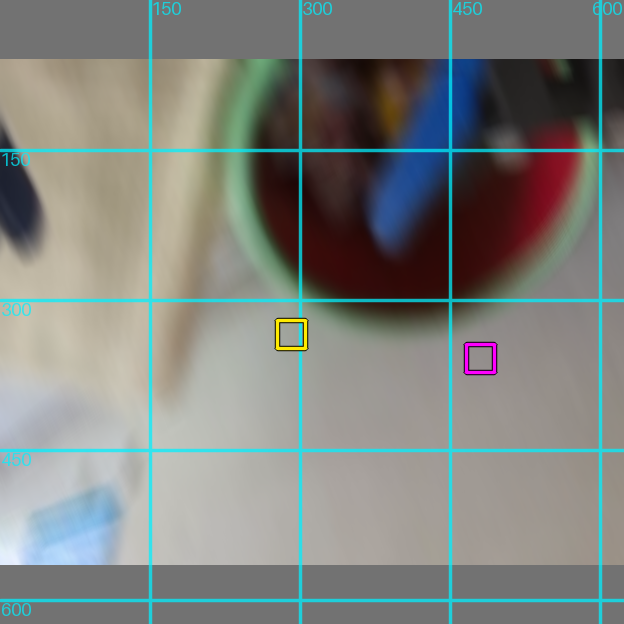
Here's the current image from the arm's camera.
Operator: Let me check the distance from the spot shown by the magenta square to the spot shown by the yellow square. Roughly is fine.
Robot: It comes to 31 centimeters.
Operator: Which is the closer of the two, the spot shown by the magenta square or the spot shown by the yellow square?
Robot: The spot shown by the magenta square is closest.
